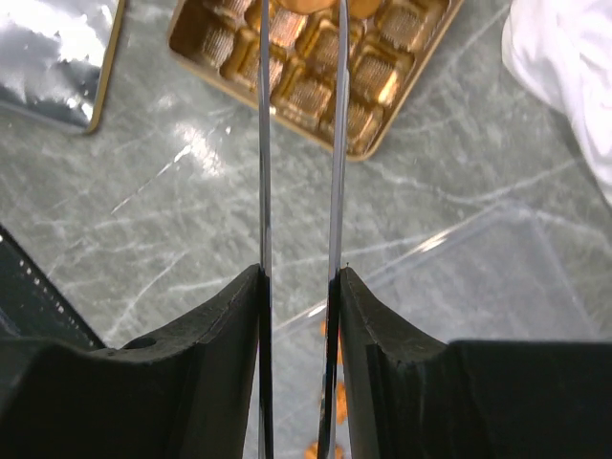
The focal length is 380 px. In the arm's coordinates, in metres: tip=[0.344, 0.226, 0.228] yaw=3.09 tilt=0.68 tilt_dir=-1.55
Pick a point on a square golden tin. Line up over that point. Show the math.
Square golden tin: at (368, 129)
Going straight down, the gripper lands at: (324, 202)
Error right in the picture ≈ 0.039 m
Error up in the picture ≈ 0.065 m
Picture right, in the arm's axes = (cos(yaw), sin(yaw)) = (cos(3.09), sin(3.09)) = (-0.999, 0.052)
Picture up, in the arm's axes = (-sin(yaw), cos(yaw)) = (-0.052, -0.999)
Move = error right * picture right + error up * picture up = 0.039 * (-0.999, 0.052) + 0.065 * (-0.052, -0.999) = (-0.042, -0.063) m
Target = tip + move = (0.344, 0.226) + (-0.042, -0.063) = (0.302, 0.163) m
Distance to move = sqrt((-0.042)^2 + (-0.063)^2) = 0.076 m
Lined up before the move (within 0.02 m)? 0.076 >= 0.02, so no
